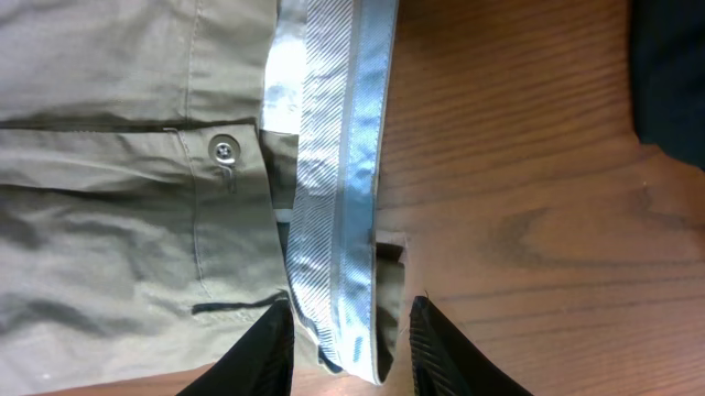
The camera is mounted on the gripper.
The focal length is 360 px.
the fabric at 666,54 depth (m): 0.161
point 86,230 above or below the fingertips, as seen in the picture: above
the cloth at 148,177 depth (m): 0.183
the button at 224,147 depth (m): 0.175
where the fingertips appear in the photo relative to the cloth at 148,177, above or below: below
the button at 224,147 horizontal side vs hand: left
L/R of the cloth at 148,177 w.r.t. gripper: left
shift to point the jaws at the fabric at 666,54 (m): right: 0.143 / up: 0.063
